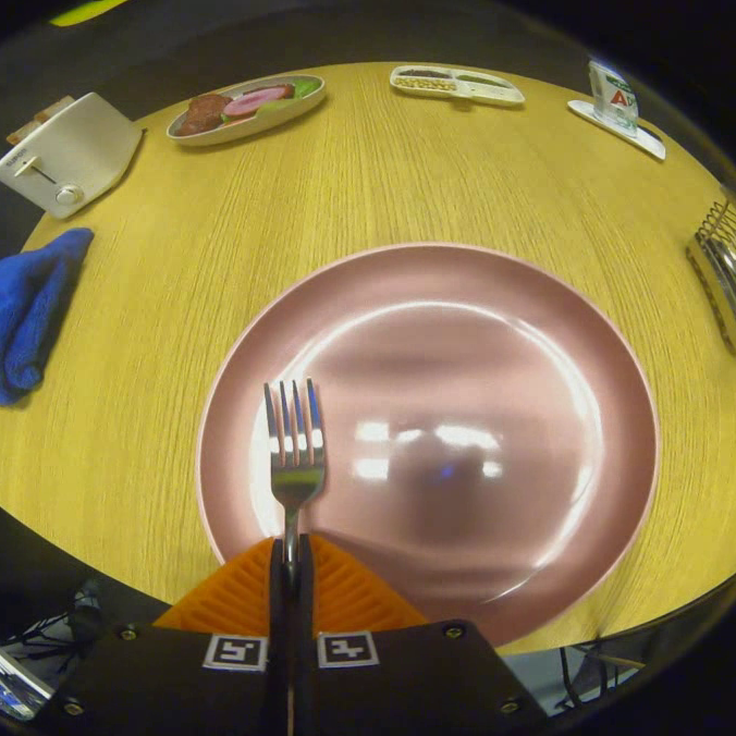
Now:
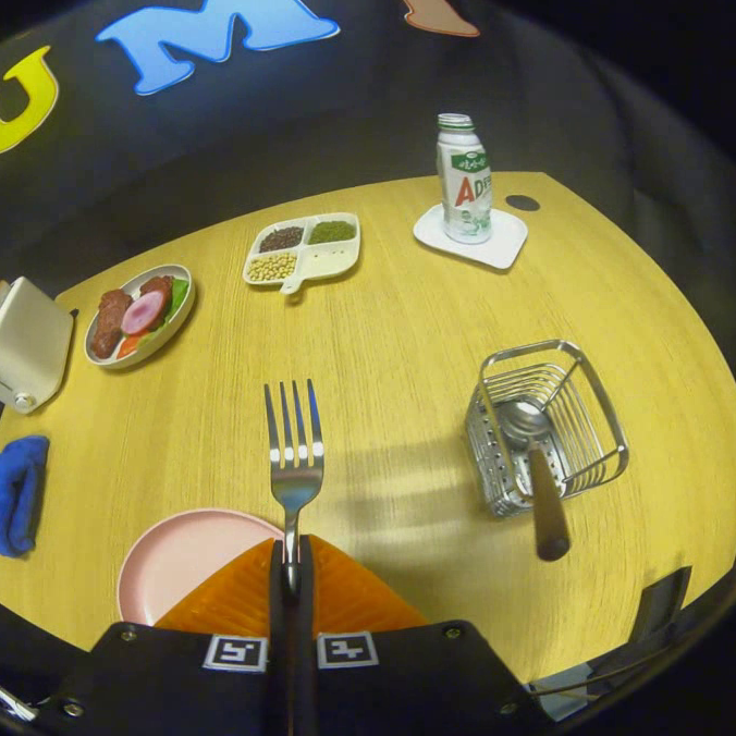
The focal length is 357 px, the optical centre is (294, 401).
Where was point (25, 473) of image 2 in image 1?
[51, 265]
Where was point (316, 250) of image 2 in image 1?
[471, 85]
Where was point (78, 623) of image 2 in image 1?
[90, 500]
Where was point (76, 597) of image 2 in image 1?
[93, 457]
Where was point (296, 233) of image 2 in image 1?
[442, 74]
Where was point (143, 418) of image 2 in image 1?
[260, 183]
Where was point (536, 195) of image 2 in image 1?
out of view
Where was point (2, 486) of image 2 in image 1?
[12, 285]
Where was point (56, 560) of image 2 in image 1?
[71, 401]
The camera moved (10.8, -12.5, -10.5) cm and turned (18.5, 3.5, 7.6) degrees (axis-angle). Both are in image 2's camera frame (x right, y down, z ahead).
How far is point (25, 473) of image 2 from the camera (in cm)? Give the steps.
In image 1: (51, 265)
Lens distortion: too large to triangulate
Depth by eye ≈ 34.3 cm
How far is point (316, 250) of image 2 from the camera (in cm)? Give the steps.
In image 1: (471, 85)
Lens distortion: too large to triangulate
Depth by eye ≈ 42.1 cm
